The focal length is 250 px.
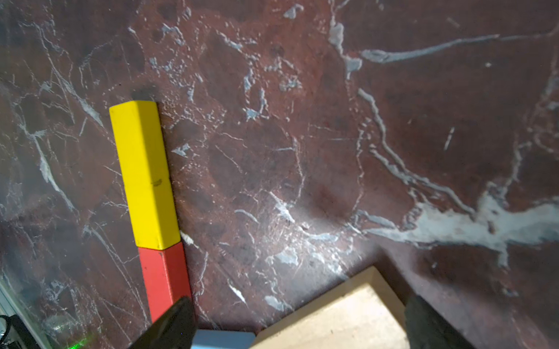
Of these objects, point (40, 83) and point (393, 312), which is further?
point (40, 83)

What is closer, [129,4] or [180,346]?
[180,346]

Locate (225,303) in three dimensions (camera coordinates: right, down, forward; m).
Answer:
(-0.035, 0.080, 0.171)

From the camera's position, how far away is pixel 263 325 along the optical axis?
0.517ft

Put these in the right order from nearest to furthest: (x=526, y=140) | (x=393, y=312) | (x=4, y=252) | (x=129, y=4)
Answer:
1. (x=526, y=140)
2. (x=393, y=312)
3. (x=129, y=4)
4. (x=4, y=252)

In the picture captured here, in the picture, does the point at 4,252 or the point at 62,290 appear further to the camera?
the point at 4,252

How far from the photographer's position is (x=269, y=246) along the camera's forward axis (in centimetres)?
14.4

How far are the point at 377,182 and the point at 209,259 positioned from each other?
0.122 meters

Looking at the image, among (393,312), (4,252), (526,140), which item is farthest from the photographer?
(4,252)

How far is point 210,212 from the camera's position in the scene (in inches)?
6.39

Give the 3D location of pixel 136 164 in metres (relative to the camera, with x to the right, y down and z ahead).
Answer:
(-0.091, -0.006, 0.166)

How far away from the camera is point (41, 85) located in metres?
0.244

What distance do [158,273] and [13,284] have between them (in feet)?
1.242

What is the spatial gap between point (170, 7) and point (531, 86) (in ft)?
0.583

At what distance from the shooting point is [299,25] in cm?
11.2

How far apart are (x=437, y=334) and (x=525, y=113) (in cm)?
7.4

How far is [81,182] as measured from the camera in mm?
239

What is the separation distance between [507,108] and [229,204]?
0.138m

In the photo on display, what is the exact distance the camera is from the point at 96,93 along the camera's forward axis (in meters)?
0.203

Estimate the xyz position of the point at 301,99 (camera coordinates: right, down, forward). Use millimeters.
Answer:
(11, -34, 118)

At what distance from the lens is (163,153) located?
17.1 cm

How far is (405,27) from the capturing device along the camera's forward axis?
3.58 inches

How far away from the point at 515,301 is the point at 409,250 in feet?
0.130
